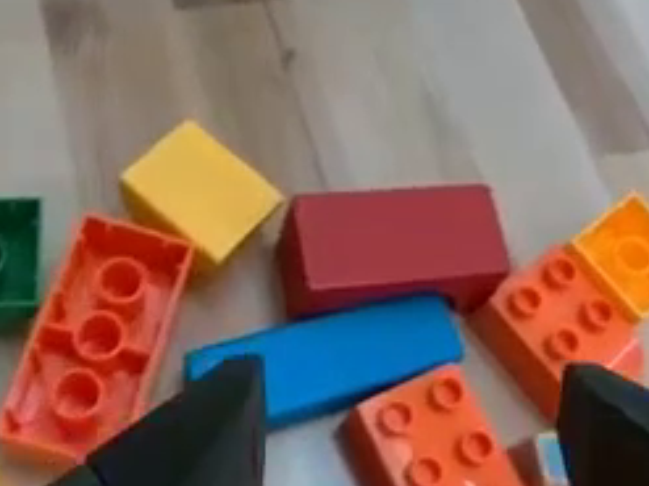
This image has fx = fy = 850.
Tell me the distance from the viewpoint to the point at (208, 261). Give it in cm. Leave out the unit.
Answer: 23.9
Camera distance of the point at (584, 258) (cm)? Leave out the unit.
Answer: 25.5
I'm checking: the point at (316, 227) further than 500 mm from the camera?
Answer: no
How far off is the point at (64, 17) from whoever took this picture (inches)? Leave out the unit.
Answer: 11.3
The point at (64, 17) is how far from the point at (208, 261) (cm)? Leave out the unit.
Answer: 10.8
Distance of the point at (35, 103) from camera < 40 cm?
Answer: yes
